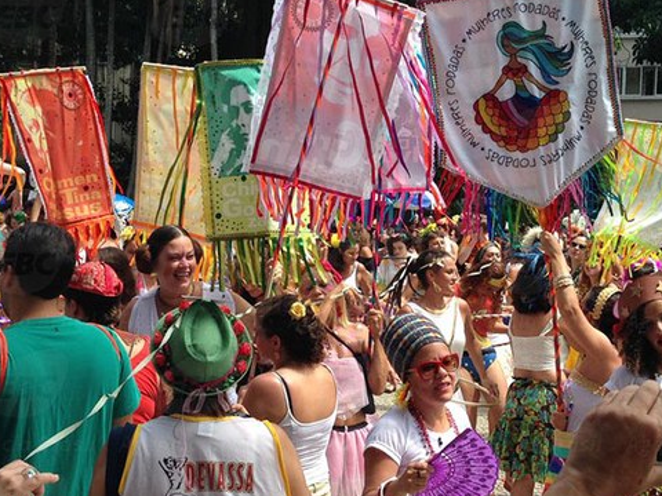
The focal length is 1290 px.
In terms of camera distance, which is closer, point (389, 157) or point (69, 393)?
point (69, 393)

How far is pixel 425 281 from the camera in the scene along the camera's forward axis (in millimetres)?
7664

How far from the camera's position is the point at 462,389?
7178 mm

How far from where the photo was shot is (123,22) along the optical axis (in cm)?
4104

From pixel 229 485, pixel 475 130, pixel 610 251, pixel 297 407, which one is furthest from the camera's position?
pixel 610 251

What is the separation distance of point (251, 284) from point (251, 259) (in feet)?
0.37

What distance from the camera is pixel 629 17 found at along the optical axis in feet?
99.0

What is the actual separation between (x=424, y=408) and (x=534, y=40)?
6.71 feet

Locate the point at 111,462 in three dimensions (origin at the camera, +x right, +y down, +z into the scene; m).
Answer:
(-0.59, 0.58, 3.51)

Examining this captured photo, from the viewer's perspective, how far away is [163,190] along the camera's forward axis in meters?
6.19

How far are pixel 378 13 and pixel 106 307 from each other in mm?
1708

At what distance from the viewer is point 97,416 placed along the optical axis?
392 cm

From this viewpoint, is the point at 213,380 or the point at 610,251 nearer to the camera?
the point at 213,380

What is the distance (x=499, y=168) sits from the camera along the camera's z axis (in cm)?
603

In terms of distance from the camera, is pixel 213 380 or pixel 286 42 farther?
pixel 286 42

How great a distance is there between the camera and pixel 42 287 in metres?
3.89

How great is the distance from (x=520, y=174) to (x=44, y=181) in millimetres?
2966

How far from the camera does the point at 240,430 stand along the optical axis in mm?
3530

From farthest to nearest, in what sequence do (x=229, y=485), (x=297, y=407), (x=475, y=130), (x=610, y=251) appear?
(x=610, y=251) > (x=475, y=130) > (x=297, y=407) > (x=229, y=485)

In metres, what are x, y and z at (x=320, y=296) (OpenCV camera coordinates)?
(-0.05, 0.24, 6.28)

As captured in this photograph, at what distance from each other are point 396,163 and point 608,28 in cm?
117

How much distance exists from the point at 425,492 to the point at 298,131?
5.84 ft

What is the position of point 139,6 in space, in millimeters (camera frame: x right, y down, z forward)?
(-6069, -7688, 40864)
